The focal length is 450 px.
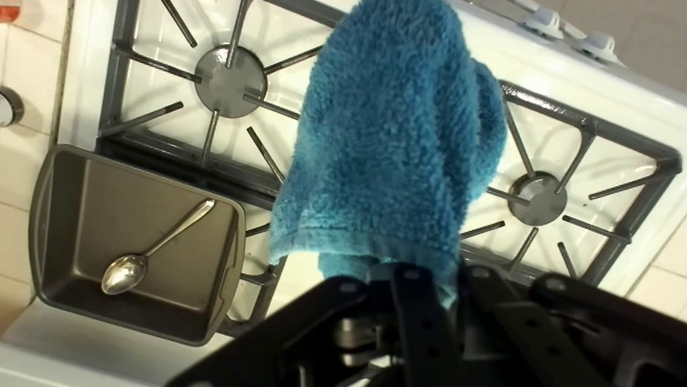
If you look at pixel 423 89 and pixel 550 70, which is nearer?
pixel 423 89

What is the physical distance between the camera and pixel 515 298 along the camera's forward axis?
0.360 feet

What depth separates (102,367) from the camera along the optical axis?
574 millimetres

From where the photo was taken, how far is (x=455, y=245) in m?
0.133

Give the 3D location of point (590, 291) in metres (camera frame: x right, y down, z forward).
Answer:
(0.064, 0.026, 0.118)

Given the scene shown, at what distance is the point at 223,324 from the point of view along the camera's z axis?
25.37 inches

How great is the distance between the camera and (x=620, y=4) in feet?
4.395

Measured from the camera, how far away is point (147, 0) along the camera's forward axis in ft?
1.631

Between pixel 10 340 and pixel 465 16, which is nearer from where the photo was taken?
pixel 465 16

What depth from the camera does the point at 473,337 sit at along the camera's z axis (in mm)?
117

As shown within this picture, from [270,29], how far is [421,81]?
16.28 inches

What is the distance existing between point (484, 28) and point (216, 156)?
34.2cm

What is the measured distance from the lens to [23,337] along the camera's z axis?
575 mm

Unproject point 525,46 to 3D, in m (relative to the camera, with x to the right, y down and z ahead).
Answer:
(0.197, -0.159, 0.493)

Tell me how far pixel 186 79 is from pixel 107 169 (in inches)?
5.56

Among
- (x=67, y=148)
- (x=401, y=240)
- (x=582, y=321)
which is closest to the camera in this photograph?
(x=582, y=321)

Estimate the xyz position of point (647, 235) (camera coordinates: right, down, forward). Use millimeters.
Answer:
(387, 54, 579)

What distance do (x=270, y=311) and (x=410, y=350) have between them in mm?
586

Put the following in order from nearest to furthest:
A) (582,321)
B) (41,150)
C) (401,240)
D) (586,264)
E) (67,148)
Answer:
(582,321) < (401,240) < (67,148) < (41,150) < (586,264)

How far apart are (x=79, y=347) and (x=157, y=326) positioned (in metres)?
0.115

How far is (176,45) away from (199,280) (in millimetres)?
292

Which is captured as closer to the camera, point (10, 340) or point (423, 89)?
point (423, 89)

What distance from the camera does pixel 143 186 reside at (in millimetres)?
541
